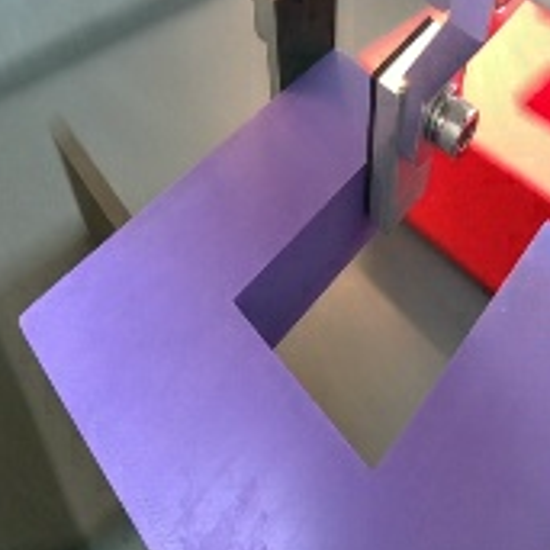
| the spot at pixel column 104, row 75 vs the spot at pixel column 233, row 448 closest | spot at pixel column 233, row 448 |
| depth of the spot at pixel column 477, row 519 (inches) | 3.7 |
| the spot at pixel column 294, row 464 depth from viewpoint (inches) | 4.0 |
| the spot at pixel column 181, row 201 z-depth (inches) | 5.3 |
| lens-to-spot at pixel column 345, row 490 distance (inches) | 3.8 |
| the spot at pixel column 422, row 287 distance to camera (inches) | 9.1 |
| the spot at pixel column 477, row 519 to the spot at pixel column 233, row 448 dist (inches) | 1.9 |
